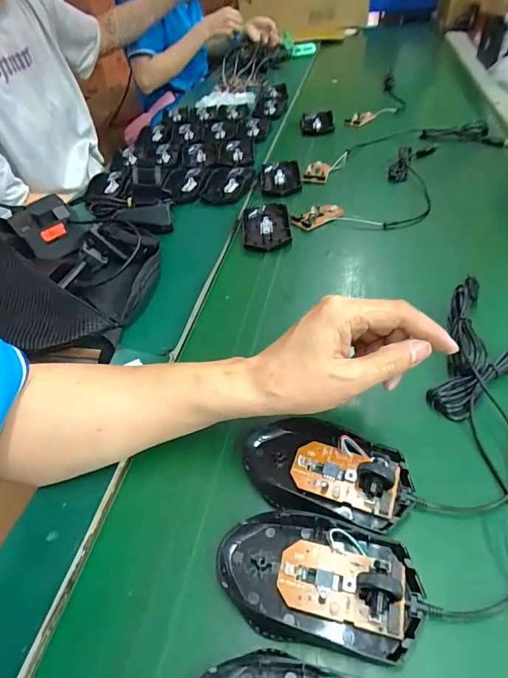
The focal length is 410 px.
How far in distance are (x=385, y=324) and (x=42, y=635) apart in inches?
10.74

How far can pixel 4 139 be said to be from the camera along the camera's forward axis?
765 millimetres

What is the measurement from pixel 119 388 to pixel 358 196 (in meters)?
0.482

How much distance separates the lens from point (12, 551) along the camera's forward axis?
264mm

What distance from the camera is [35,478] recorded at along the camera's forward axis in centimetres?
29.1

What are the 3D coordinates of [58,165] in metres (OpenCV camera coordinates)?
(-0.423, -0.375, 0.893)

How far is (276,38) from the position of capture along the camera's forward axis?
136.9cm

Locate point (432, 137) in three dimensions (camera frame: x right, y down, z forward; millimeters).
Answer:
(312, -353, 721)

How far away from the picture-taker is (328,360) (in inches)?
9.98

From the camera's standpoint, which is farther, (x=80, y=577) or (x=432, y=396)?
(x=432, y=396)

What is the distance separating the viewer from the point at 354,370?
0.251 metres

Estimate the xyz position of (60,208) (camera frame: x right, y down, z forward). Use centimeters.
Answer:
(-24.0, -16.1, 51.0)

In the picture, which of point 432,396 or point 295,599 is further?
point 432,396

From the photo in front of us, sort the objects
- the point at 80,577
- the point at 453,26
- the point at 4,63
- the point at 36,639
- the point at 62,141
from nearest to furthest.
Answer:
the point at 36,639, the point at 80,577, the point at 4,63, the point at 62,141, the point at 453,26

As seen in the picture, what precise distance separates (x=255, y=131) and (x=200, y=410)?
0.734m

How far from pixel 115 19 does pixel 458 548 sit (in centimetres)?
142.5

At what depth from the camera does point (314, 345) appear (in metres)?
0.254

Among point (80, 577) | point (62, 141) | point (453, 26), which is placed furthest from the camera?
point (453, 26)

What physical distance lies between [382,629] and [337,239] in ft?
1.415

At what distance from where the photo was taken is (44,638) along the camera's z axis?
0.775 ft

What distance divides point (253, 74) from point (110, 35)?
43.0 centimetres

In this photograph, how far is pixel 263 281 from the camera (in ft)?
1.785
